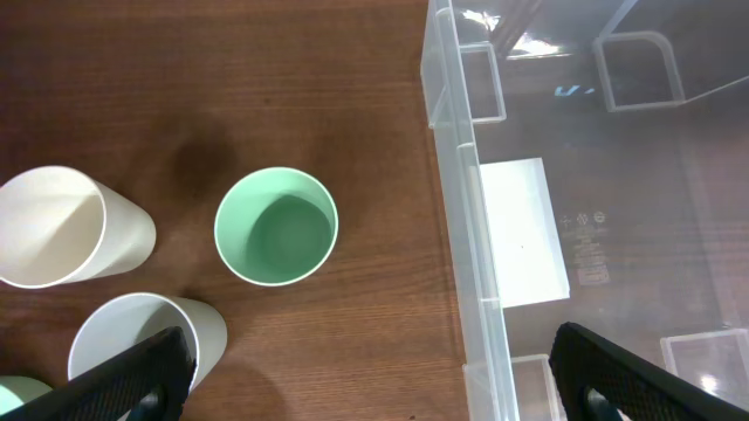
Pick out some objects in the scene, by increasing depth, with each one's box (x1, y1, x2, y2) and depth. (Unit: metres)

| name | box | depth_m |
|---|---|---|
| white plastic cup | [68, 292, 227, 391] | 0.255 |
| white plastic cup | [0, 166, 156, 289] | 0.282 |
| clear plastic bin | [511, 354, 562, 421] | 0.310 |
| green plastic cup | [214, 167, 338, 287] | 0.323 |
| clear plastic bin | [421, 0, 749, 421] | 0.356 |

